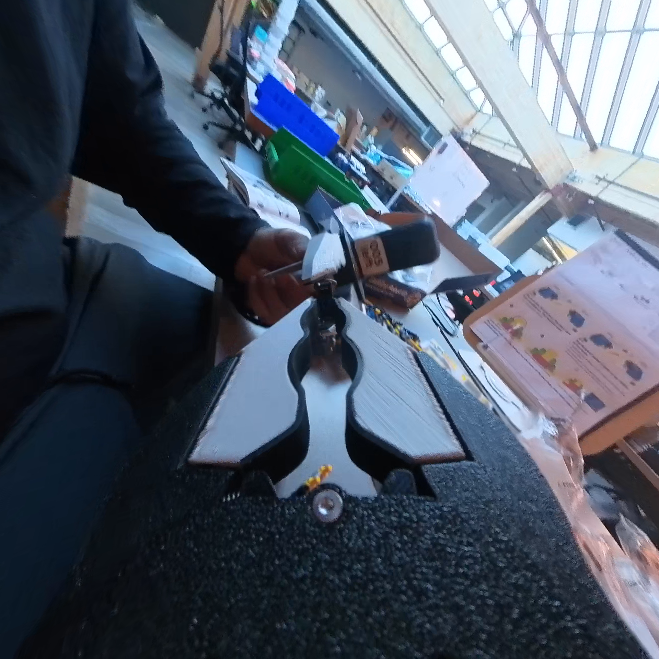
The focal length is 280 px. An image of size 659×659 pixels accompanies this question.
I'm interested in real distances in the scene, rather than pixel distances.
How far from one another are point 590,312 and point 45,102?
2.746 feet

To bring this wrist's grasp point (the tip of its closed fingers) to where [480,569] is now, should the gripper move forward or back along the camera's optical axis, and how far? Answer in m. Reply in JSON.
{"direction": "back", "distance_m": 0.109}

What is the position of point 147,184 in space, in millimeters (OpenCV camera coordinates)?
(-201, -160, 305)

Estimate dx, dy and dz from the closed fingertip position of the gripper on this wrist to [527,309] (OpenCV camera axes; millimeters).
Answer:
(435, -30, 455)

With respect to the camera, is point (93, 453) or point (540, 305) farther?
point (540, 305)

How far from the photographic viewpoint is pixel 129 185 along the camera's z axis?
0.309 meters

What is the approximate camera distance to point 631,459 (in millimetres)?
1215

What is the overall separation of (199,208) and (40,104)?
141 millimetres

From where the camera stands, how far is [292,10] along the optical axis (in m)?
3.346

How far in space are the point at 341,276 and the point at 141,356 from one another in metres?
0.241

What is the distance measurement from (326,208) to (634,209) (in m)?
7.258

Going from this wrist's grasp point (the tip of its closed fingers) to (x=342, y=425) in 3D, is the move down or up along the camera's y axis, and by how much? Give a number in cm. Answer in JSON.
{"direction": "down", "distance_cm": 11.4}

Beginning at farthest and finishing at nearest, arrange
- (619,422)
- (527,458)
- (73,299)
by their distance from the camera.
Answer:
(619,422)
(73,299)
(527,458)

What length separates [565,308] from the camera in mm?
591

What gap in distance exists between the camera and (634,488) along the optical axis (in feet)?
4.108

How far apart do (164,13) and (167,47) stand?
0.691m

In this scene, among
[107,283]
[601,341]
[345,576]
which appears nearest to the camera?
[345,576]

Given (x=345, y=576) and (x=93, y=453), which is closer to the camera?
(x=345, y=576)

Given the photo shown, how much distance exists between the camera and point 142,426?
0.925 ft

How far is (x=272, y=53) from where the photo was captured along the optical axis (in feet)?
11.436

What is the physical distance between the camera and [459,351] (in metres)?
0.721

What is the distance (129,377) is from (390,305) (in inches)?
19.98

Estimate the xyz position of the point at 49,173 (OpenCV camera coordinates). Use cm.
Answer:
(-18.3, -10.2, 18.0)

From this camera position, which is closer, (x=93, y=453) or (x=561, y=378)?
(x=93, y=453)

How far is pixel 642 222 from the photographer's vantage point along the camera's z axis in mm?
4987

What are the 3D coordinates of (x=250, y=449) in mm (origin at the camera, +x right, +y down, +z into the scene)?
(-19, 28, 65)

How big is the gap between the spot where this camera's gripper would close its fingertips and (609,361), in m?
0.685
